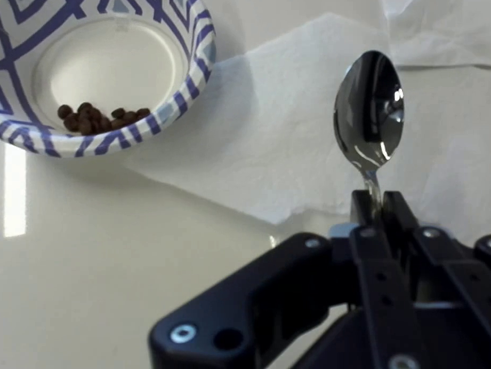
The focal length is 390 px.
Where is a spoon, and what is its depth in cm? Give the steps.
Location: (369, 109)
Edge pixels: (334, 129), (400, 138)
Span in the image = sqrt((400 - 334)**2 + (138 - 129)**2) = 67 px
Physical span ~ 3.1 cm
Distance = focal length * physical span / span in the image = 390 * 3.1 / 67 = 18.0 cm
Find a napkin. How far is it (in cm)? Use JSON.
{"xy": [280, 134], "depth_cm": 26.8}
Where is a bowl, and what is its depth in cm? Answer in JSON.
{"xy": [110, 64], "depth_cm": 27.4}
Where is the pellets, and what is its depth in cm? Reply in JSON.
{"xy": [85, 118], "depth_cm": 25.4}
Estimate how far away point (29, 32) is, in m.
0.262
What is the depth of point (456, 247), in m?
0.121
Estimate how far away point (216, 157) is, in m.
0.257
